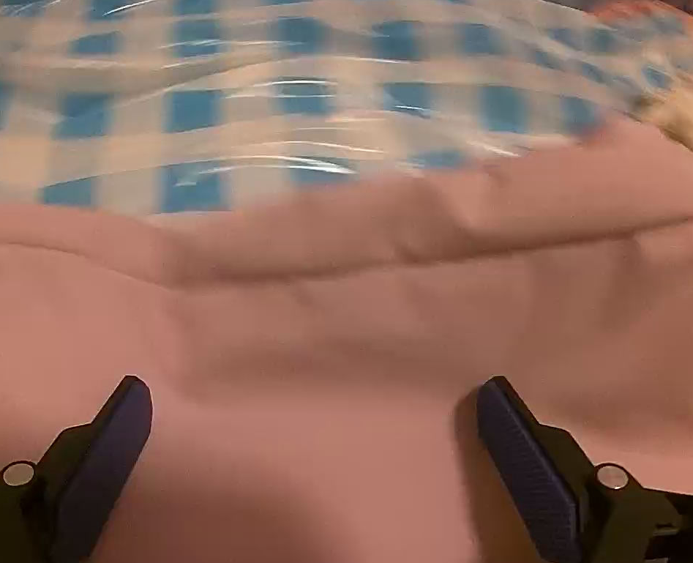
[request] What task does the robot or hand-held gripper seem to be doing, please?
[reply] It seems to be handling or getting ready to grasp a piece of cloth, though the exact task isn't clear.
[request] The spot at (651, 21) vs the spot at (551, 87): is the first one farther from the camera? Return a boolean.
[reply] True
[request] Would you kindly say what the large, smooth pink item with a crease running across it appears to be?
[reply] It appears to be a piece of pink fabric, perhaps a garment or a cover.
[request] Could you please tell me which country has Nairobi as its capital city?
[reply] Kenya
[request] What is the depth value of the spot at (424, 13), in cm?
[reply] 47.1 cm.
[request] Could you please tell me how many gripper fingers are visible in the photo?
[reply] There are two gripper fingers visible.
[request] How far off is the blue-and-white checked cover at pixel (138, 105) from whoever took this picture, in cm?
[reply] 37.9 cm.
